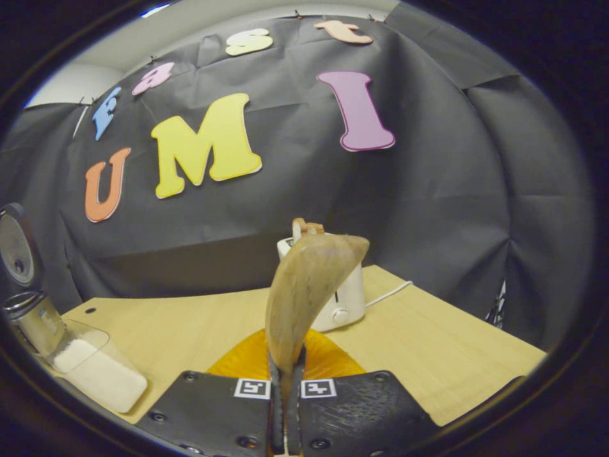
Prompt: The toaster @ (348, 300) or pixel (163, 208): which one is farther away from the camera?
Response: Pixel (163, 208) sits farther back.

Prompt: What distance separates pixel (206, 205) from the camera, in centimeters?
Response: About 52.8 centimeters.

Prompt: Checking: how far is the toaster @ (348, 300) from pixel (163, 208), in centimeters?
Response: That's roughly 57.7 centimeters.

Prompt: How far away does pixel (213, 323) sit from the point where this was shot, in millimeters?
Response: 381 millimeters or so.

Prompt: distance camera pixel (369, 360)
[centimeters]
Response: 22.6 centimeters.

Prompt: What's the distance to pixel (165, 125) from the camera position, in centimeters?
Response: 51.8 centimeters.

